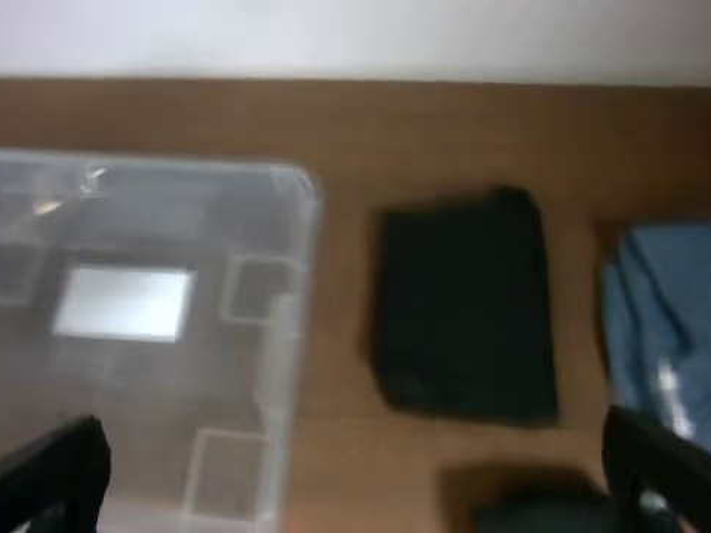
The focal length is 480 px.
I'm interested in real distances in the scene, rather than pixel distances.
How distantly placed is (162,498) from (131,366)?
4.71 inches

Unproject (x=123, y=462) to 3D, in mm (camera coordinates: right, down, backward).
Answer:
(-199, 169, -403)

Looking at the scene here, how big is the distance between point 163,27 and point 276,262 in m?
0.311

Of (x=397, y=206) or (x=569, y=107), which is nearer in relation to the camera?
(x=397, y=206)

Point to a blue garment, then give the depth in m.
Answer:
[696,326], 0.420 m

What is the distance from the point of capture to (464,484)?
40.2 cm

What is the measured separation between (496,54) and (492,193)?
0.202 meters

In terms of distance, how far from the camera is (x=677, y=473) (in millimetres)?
74

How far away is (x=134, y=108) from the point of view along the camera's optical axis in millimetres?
580

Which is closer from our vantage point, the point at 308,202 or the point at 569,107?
the point at 308,202

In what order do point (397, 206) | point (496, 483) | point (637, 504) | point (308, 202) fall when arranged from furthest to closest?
1. point (397, 206)
2. point (496, 483)
3. point (308, 202)
4. point (637, 504)

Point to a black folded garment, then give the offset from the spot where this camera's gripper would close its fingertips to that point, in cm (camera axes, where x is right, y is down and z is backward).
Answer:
(467, 302), offset (10.4, -0.2, -34.2)

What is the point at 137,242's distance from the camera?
18.86 inches

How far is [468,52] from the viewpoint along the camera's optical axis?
1.875 ft

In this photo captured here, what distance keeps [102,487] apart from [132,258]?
0.433 meters

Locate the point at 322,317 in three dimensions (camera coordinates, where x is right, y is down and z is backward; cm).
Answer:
(-3.3, 4.9, -46.5)

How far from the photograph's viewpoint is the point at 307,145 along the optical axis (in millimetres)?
555

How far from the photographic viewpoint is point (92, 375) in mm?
434

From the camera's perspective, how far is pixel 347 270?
1.595 feet
